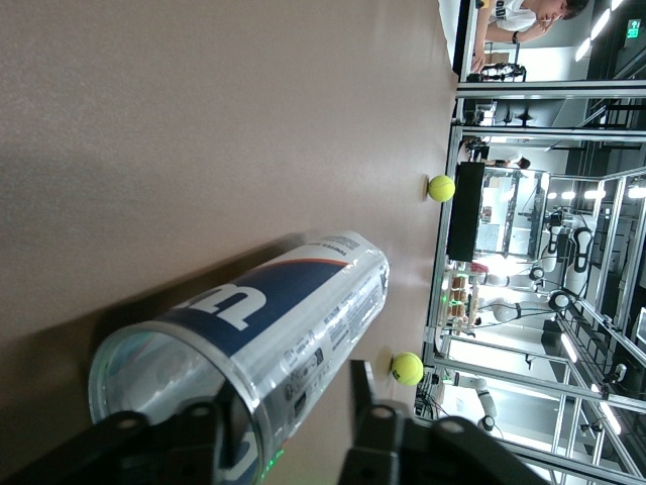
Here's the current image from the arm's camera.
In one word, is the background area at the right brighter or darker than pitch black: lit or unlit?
Lit

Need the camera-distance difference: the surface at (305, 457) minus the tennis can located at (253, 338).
The surface at (305, 457) sits 0.247 meters further back.

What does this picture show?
A sideways view from a gripper shows a clear labelled container and two yellow-green balls on a table, with metal frames and robot arms in the background.

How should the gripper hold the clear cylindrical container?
Grip it gently around its sides so the thin plastic isn't crushed.

